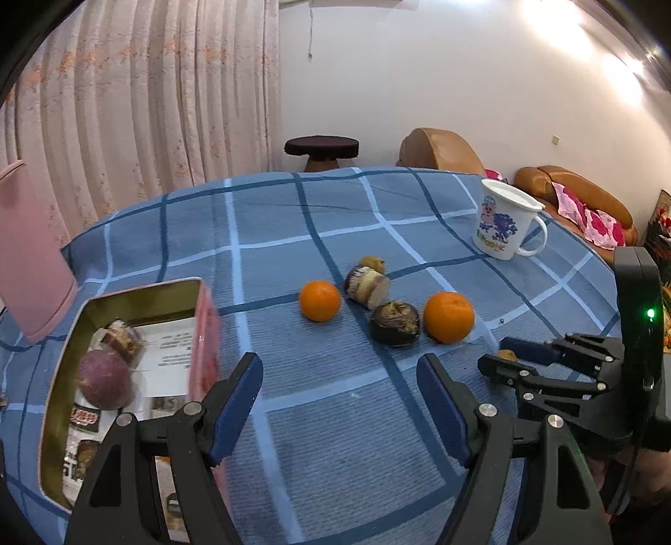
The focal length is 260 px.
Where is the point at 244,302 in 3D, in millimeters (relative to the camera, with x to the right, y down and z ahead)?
(-92, 13, 241)

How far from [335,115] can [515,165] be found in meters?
1.91

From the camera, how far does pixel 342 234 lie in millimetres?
340

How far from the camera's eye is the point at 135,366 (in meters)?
0.17

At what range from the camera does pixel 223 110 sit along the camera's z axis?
51.96 inches

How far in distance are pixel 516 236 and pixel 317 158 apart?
6.278ft

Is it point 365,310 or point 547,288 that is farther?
point 547,288

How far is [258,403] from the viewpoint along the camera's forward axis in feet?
0.54

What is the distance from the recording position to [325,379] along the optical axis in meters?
0.18

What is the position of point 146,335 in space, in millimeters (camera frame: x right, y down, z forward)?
(-186, 45, 197)

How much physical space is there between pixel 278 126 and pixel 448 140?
164.9 centimetres

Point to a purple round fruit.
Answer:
(105, 384)

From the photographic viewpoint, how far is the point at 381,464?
136 millimetres

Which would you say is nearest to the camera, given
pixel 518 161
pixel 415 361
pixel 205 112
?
pixel 415 361

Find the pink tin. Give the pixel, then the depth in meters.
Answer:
[206, 335], 0.167 meters

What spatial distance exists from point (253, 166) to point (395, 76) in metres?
1.55

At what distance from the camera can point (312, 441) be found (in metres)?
0.15

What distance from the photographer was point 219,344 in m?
0.20

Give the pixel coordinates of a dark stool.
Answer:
(321, 148)

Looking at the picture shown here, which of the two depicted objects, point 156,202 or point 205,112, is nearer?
point 156,202
